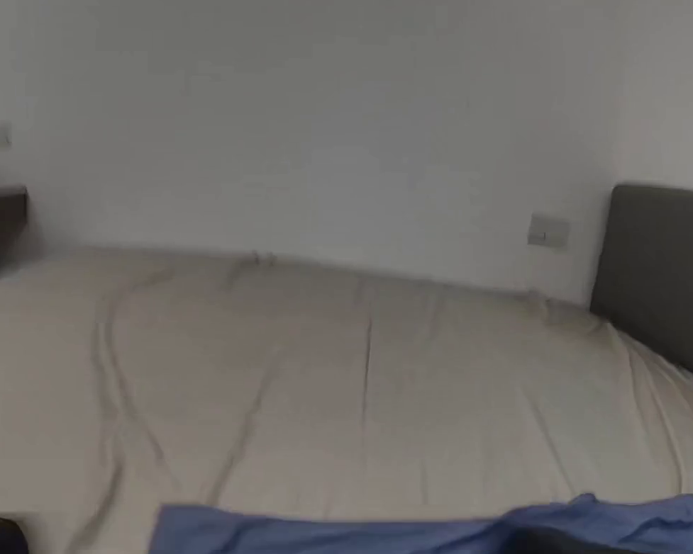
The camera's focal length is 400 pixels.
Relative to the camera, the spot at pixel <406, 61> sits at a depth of 124.0cm.
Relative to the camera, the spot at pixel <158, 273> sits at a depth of 105.0cm.
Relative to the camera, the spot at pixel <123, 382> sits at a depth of 49.6cm.
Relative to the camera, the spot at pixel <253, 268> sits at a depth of 121.7cm.
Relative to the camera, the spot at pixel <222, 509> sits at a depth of 32.0cm.
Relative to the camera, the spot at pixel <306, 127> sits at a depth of 127.1cm.
